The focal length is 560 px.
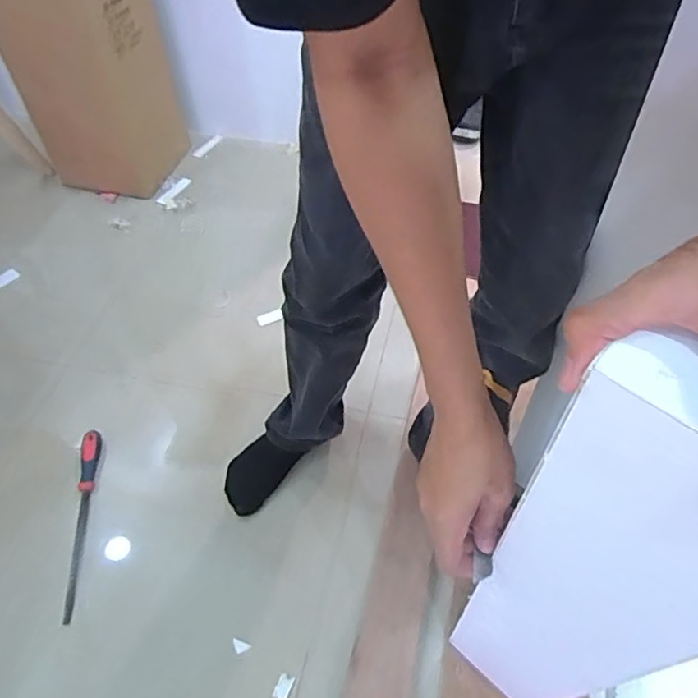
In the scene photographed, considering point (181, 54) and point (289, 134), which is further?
point (289, 134)

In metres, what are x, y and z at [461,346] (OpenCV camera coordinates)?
(0.077, -0.001, 0.384)

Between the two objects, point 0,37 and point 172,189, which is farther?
point 172,189

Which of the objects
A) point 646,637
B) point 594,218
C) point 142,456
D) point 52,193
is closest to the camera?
point 646,637

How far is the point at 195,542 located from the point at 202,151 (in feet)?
3.58

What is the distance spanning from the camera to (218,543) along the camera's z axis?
0.87 meters

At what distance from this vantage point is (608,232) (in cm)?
49.6

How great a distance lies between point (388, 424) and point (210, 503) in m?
0.33

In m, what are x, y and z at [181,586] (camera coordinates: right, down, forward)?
(-0.249, 0.352, 0.835)

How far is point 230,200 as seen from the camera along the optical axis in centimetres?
136.8

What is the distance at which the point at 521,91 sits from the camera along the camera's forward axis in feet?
1.63

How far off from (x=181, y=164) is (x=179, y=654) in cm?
121.6

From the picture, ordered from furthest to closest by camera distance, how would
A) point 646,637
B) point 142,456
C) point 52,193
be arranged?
1. point 52,193
2. point 142,456
3. point 646,637

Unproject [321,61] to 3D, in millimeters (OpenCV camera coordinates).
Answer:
(-15, -156, 306)

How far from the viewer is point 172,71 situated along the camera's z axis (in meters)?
1.40

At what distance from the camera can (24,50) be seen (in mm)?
1208

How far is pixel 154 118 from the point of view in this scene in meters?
1.41

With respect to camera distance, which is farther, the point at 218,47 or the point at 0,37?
the point at 218,47

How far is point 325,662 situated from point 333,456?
1.026 ft

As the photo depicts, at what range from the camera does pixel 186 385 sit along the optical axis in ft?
3.54

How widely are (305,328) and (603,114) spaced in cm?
40.1

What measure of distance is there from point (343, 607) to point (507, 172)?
63.1cm

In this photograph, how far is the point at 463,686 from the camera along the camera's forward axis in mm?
735
